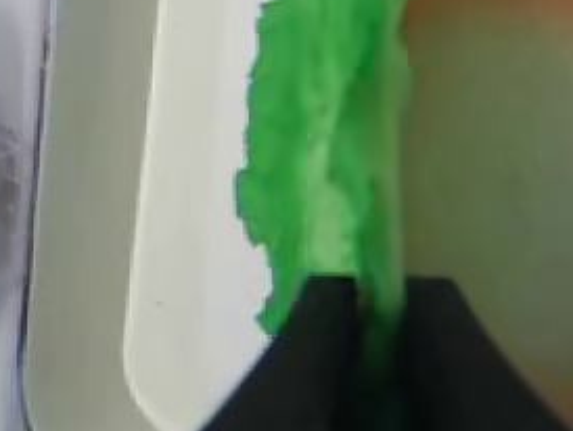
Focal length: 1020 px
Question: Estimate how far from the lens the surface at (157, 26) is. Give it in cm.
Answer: 24.3

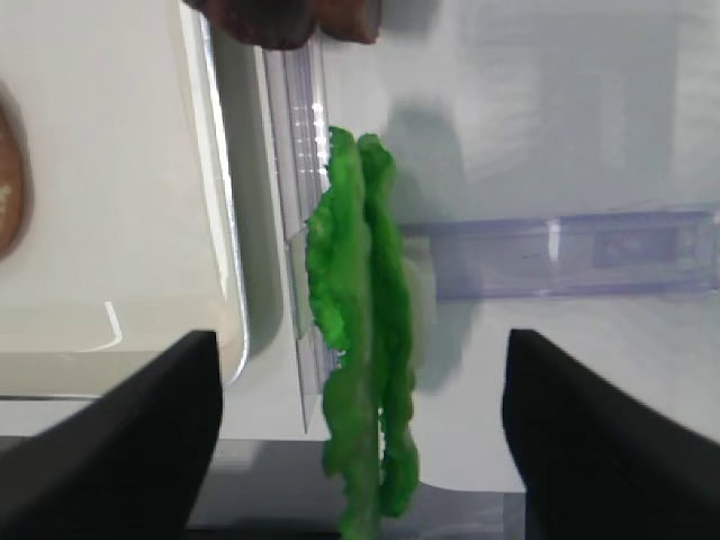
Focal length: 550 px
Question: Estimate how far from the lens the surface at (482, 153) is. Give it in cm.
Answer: 21.4

